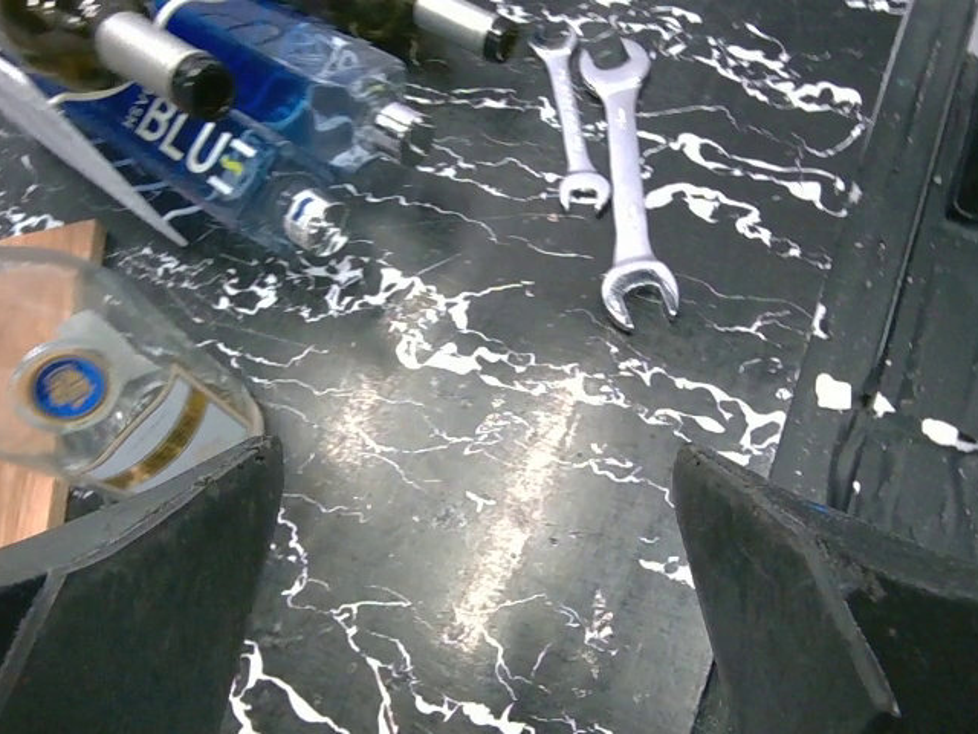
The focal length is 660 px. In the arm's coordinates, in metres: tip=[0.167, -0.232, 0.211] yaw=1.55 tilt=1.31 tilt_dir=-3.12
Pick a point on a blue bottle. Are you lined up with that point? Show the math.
Blue bottle: pixel (220, 161)
Spot straight below the gripper: (539, 575)
Offset right in the image: about -0.170 m
Offset up in the image: about 0.222 m
Image right, in the arm's axes = (cos(yaw), sin(yaw)) = (cos(1.55), sin(1.55)) = (0.021, 1.000)
Image up, in the arm's axes = (-sin(yaw), cos(yaw)) = (-1.000, 0.021)
Move = offset right * image right + offset up * image up = -0.170 * (0.021, 1.000) + 0.222 * (-1.000, 0.021) = (-0.226, -0.165) m
Goal = tip + move = (0.167, -0.232) + (-0.226, -0.165) = (-0.059, -0.397) m
Length of the move = sqrt((-0.226)^2 + (-0.165)^2) = 0.280 m
Lined up (within 0.02 m)? 0.280 >= 0.02, so no
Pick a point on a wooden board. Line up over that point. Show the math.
Wooden board: pixel (9, 500)
Spot straight below the gripper: (539, 575)
Offset right in the image: about -0.303 m
Offset up in the image: about 0.045 m
Image right, in the arm's axes = (cos(yaw), sin(yaw)) = (cos(1.55), sin(1.55)) = (0.021, 1.000)
Image up, in the arm's axes = (-sin(yaw), cos(yaw)) = (-1.000, 0.021)
Move = offset right * image right + offset up * image up = -0.303 * (0.021, 1.000) + 0.045 * (-1.000, 0.021) = (-0.051, -0.302) m
Goal = tip + move = (0.167, -0.232) + (-0.051, -0.302) = (0.116, -0.534) m
Length of the move = sqrt((-0.051)^2 + (-0.302)^2) = 0.306 m
Already lined up (within 0.02 m)? 0.306 >= 0.02, so no
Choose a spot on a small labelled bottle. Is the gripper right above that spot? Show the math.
Small labelled bottle: pixel (51, 367)
Spot straight below the gripper: (539, 575)
Offset right in the image: about -0.168 m
Offset up in the image: about 0.057 m
Image right, in the arm's axes = (cos(yaw), sin(yaw)) = (cos(1.55), sin(1.55)) = (0.021, 1.000)
Image up, in the arm's axes = (-sin(yaw), cos(yaw)) = (-1.000, 0.021)
Move = offset right * image right + offset up * image up = -0.168 * (0.021, 1.000) + 0.057 * (-1.000, 0.021) = (-0.061, -0.167) m
Goal = tip + move = (0.167, -0.232) + (-0.061, -0.167) = (0.106, -0.399) m
Length of the move = sqrt((-0.061)^2 + (-0.167)^2) = 0.178 m
Lined up (within 0.02 m)? 0.178 >= 0.02, so no
